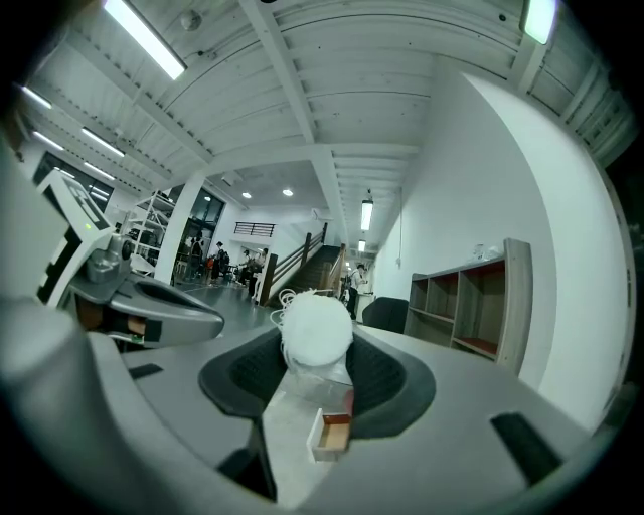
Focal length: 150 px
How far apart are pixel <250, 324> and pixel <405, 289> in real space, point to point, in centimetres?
220.3 cm
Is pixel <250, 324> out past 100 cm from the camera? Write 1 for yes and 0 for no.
1
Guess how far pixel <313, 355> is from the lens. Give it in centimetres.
7.4 cm
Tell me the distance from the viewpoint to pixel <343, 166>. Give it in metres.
2.112 m
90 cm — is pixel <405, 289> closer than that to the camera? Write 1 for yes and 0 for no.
0
